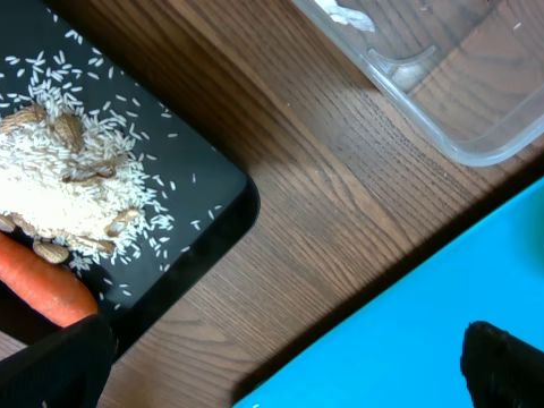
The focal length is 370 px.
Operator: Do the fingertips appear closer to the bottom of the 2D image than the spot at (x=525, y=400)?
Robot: no
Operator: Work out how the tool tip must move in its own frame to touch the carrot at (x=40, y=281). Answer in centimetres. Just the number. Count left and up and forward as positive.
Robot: 16.3, -7.9, 12.1
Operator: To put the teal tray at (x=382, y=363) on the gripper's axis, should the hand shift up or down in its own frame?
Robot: down
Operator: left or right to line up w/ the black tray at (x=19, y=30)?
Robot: left
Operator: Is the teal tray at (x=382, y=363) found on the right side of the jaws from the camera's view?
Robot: yes
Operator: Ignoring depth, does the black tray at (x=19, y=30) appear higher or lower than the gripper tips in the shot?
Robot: higher
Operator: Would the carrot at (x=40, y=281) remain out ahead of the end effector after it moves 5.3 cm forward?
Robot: yes
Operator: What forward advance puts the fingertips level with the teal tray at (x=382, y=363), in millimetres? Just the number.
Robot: 147
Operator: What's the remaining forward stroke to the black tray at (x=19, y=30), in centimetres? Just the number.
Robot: 14.9
